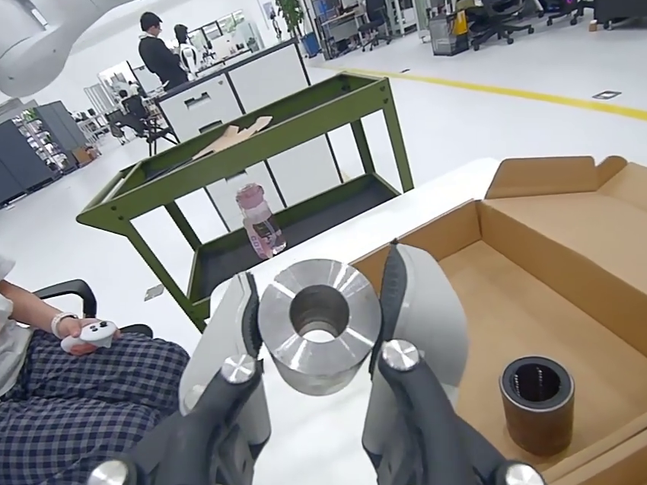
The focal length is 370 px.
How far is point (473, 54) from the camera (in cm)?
378.6
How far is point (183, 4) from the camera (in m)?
5.16
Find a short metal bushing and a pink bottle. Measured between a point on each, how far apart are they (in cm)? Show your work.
Short metal bushing: at (535, 386), depth ≈ 28.8 cm
Pink bottle: at (264, 232), depth ≈ 107.2 cm
Difference across the image ≈ 40.7 cm
Depth difference = 107.2 - 28.8 = 78.4 cm
Distance = √(difference across the image² + depth difference²) = √(40.7² + 78.4²) = 88.3 cm
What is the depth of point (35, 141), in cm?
476.1
